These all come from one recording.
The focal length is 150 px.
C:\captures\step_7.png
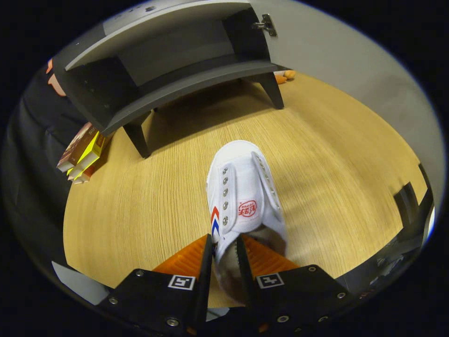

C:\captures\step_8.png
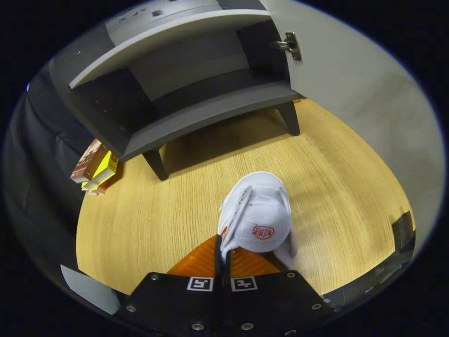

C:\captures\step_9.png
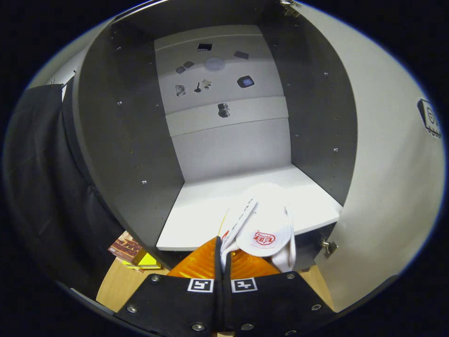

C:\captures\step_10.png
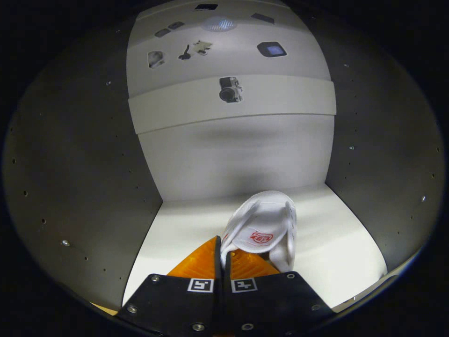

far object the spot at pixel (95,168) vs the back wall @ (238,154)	The back wall @ (238,154).
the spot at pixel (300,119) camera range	211 millimetres.
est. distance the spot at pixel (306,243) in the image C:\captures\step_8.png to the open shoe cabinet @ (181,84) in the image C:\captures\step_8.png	576 millimetres.
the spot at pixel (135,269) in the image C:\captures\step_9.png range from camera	430 millimetres.
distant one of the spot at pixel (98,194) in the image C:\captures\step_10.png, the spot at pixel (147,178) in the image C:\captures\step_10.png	The spot at pixel (147,178) in the image C:\captures\step_10.png.
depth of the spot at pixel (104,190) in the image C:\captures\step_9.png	150 millimetres.
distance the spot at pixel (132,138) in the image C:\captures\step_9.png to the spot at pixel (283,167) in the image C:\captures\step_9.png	396 millimetres.
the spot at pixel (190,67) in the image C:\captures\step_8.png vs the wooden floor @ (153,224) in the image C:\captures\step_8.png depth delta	94 millimetres.
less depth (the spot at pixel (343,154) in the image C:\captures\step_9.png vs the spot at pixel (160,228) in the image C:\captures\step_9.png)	The spot at pixel (343,154) in the image C:\captures\step_9.png.
